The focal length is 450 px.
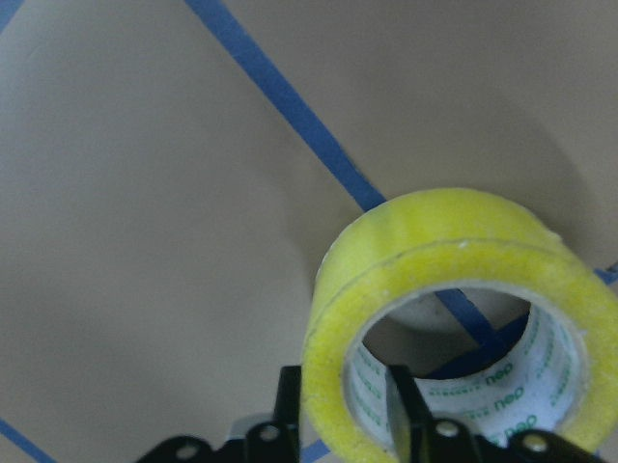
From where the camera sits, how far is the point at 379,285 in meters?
0.135

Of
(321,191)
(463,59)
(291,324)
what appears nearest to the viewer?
(463,59)

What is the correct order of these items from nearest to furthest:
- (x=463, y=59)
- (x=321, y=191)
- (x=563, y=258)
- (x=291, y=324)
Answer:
(x=563, y=258) < (x=463, y=59) < (x=321, y=191) < (x=291, y=324)

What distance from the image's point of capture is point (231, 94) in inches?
6.66

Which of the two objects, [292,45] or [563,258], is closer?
[563,258]

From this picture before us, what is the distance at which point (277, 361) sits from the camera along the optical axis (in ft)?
0.691

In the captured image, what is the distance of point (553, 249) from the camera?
13.2 centimetres

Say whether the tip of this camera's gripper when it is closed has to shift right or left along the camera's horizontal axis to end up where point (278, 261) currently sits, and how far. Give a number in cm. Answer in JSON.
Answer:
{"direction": "left", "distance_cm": 2.6}

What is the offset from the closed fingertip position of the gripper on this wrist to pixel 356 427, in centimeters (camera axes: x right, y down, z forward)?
(0.4, 1.1, 0.0)

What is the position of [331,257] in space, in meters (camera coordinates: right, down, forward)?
(0.007, 0.011, 0.177)

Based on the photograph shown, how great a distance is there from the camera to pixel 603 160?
6.58 inches

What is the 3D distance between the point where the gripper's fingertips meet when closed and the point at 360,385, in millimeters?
20

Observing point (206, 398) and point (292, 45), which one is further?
point (206, 398)

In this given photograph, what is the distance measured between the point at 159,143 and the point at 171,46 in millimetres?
37

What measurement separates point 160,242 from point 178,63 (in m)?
0.075

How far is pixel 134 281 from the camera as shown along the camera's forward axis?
20.2 cm

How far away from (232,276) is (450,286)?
99mm

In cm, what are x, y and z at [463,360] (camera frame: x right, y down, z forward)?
(6.7, 6.0, 20.2)

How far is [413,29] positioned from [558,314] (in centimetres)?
10.6

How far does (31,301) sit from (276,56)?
0.530ft

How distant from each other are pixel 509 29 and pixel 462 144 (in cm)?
4.2

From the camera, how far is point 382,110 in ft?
0.548

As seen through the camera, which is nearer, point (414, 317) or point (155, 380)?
point (414, 317)

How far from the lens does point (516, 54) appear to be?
0.157 metres

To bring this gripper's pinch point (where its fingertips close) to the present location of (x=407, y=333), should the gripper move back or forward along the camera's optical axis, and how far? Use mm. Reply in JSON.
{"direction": "forward", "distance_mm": 40}

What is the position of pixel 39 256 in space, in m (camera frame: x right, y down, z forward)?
(-0.125, 0.012, 0.201)

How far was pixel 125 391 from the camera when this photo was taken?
225 millimetres
